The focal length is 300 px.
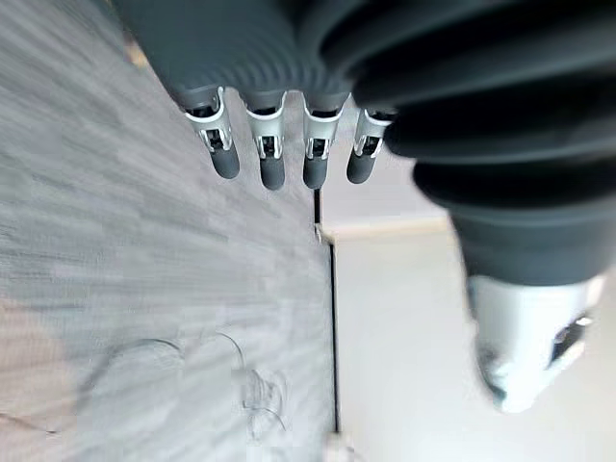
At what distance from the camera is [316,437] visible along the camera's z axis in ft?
5.713

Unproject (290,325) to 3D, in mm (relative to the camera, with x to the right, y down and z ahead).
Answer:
(-120, 392, 1517)

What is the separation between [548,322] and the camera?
123 mm

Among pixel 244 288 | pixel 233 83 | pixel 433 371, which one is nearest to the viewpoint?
pixel 233 83

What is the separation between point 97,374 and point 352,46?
2.613 feet

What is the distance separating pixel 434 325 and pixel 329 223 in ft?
3.007

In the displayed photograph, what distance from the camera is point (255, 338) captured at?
1217mm

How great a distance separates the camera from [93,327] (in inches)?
25.02

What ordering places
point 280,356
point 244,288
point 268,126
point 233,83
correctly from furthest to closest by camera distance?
point 280,356 > point 244,288 > point 268,126 > point 233,83

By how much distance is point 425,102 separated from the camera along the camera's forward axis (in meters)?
0.071

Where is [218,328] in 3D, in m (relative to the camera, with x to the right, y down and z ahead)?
(-0.320, 0.269, 1.005)

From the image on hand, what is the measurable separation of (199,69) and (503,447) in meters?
2.227

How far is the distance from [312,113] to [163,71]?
0.206 ft

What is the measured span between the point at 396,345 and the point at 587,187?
79.98 inches

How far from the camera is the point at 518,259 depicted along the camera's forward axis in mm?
121

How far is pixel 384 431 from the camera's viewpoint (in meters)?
1.891

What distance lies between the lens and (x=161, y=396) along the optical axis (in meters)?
0.779

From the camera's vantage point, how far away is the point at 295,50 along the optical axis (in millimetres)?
72

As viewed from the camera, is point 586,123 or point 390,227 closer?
point 586,123

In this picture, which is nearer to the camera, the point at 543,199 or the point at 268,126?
the point at 543,199

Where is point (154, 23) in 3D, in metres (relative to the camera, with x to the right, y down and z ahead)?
(-0.036, -0.051, 0.069)

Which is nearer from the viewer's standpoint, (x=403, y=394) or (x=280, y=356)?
(x=280, y=356)

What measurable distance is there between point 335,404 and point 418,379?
0.582 m
